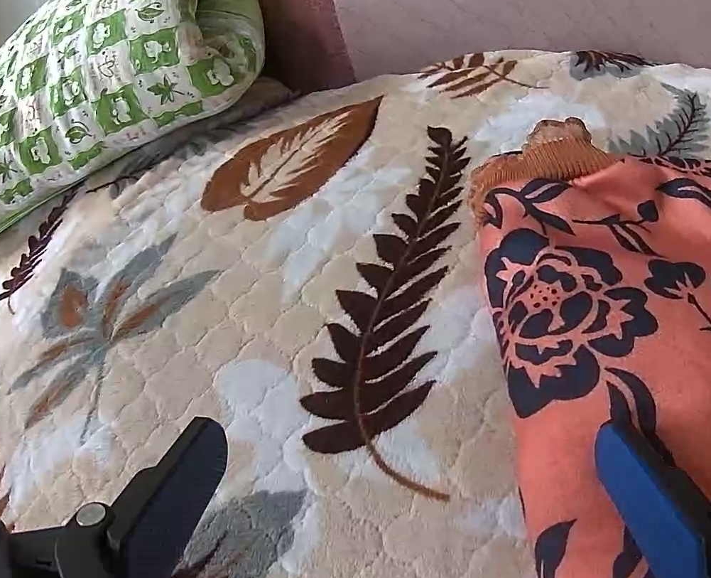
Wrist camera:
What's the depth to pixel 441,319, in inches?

About 7.7 inches

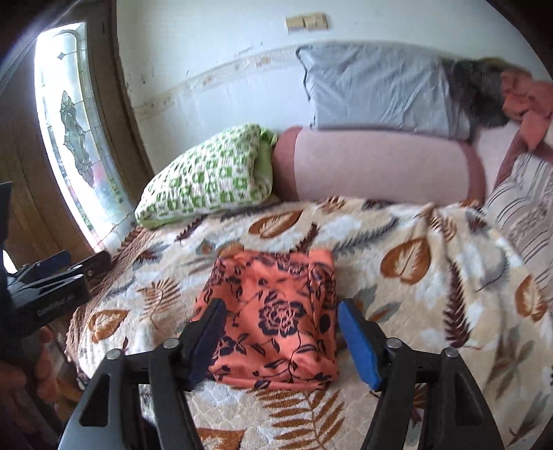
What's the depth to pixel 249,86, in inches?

About 29.9 inches

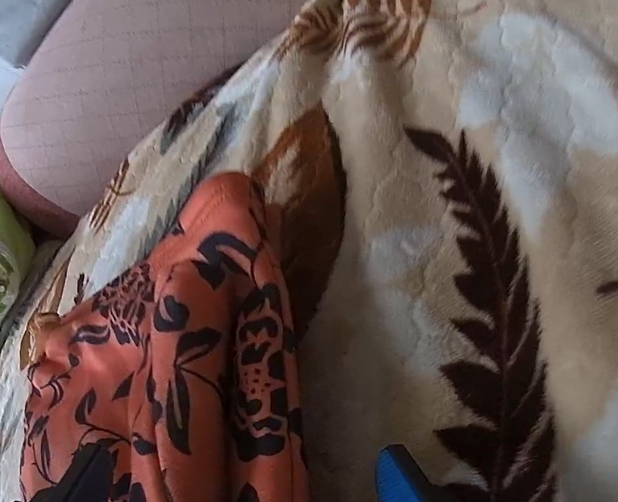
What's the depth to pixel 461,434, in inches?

About 4.5 inches

